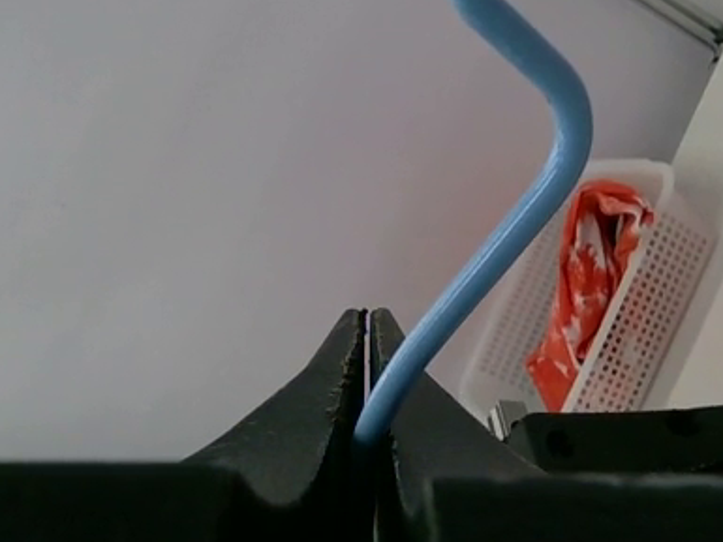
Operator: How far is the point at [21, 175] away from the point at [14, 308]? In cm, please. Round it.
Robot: Approximately 15 cm
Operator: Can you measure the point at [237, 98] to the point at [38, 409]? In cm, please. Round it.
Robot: Approximately 43 cm
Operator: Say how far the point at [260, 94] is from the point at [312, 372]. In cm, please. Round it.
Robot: Approximately 80 cm
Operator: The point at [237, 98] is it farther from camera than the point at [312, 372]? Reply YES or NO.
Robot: YES
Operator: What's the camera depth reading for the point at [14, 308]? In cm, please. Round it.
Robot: Approximately 85 cm
